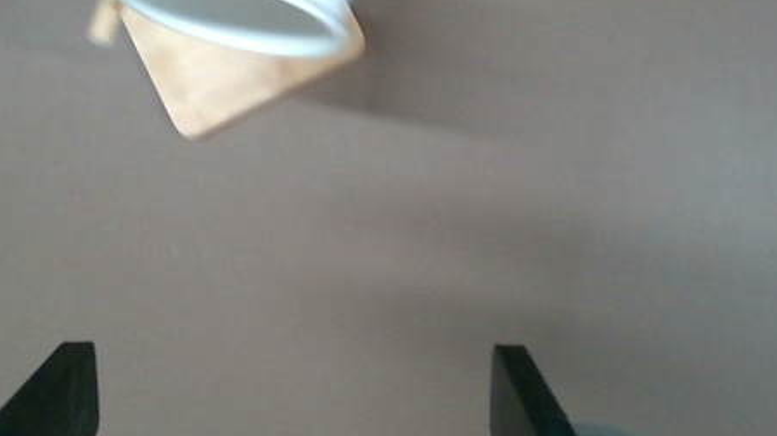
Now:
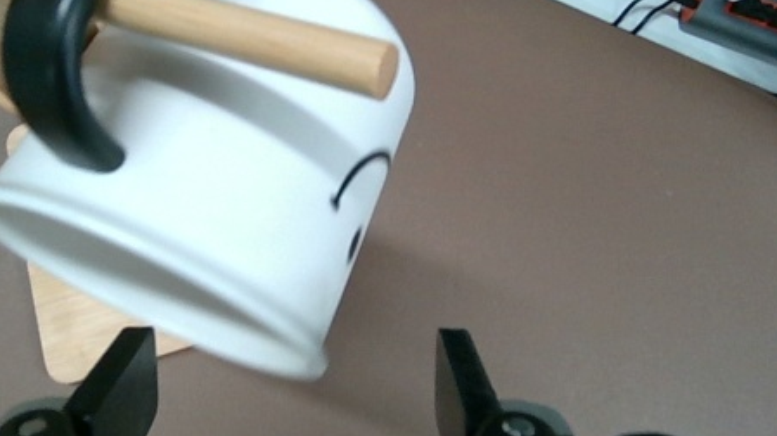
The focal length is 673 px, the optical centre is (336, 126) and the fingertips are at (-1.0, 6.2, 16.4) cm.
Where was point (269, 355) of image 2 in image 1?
[309, 46]
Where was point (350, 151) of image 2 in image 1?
out of view
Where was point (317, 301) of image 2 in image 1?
out of view
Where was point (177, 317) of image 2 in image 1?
[248, 38]
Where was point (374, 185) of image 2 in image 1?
out of view
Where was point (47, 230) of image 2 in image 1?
out of view
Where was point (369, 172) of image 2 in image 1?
out of view
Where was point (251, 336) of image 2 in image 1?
[301, 36]
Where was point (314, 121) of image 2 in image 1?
out of view
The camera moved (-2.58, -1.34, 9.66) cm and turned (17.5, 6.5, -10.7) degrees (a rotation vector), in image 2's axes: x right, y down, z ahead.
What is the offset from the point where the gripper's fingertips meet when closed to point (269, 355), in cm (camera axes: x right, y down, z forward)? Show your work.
Match in image 1: (309, 46)
Lens distortion: small
Corrected for the turn = (309, 46) rotated by (-17.5, -6.5, 10.7) degrees = (227, 242)
Shift in y = 242 − 355 = -113 px
Pixels from centre = 242 − 126 = 116 px
Depth = (focal length × move down − pixels from centre × move ahead) ÷ shift = (673 × (-1.34) − 116 × 9.66) ÷ (-113) = (-901.82 − 1120.56) ÷ (-113) = -2022.38 ÷ (-113) = 17.9 cm
Right of the camera = (x − centre x) × depth ÷ focal length = (269 − 336) × 17.9 ÷ 673 = -1.8 cm
Down from the camera = (y − centre y) × depth ÷ focal length = (355 − 126) × 17.9 ÷ 673 = 6.1 cm
Offset = (right, down, depth) − fingertips = (-1.8, 6.1, 17.9) − (-1.0, 6.2, 16.4) = (-0.8, -0.1, 1.5) cm
Would the fingertips close on that exact spot? maybe
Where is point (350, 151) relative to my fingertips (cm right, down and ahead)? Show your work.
Match in image 1: out of view, so can't triangulate
Depth by eye ≈ 15.5 cm
Right of the camera = (x − centre x) × depth ÷ focal length = (350 − 336) × 15.5 ÷ 673 = 0.3 cm
Down from the camera = (y − centre y) × depth ÷ focal length = (151 − 126) × 15.5 ÷ 673 = 0.6 cm
Offset = (right, down, depth) − fingertips = (0.3, 0.6, 15.5) − (-1.0, 6.2, 16.4) = (1.3, -5.6, -0.9) cm
Would the fingertips close on that exact spot? no
